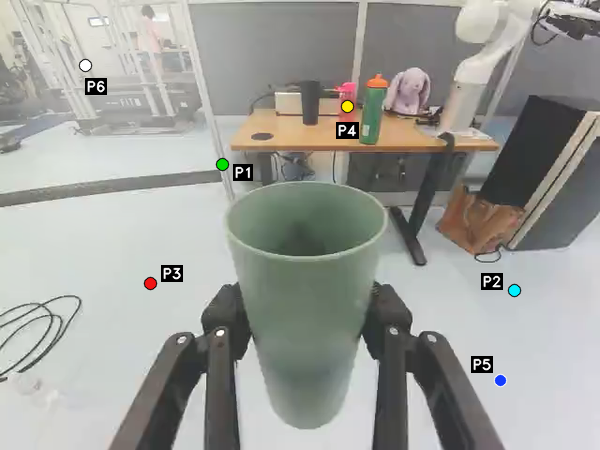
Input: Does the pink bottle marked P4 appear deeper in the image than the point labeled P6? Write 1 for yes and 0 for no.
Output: 0
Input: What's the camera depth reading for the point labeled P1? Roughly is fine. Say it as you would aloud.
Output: Sixty inches
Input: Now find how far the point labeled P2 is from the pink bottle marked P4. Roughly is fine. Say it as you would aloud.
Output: Fifty-one inches
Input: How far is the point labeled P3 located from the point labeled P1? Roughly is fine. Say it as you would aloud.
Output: Thirty-four inches
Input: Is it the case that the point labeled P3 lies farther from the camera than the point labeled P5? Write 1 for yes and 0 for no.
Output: 1
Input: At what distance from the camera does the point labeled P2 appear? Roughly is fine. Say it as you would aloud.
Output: Forty-six inches
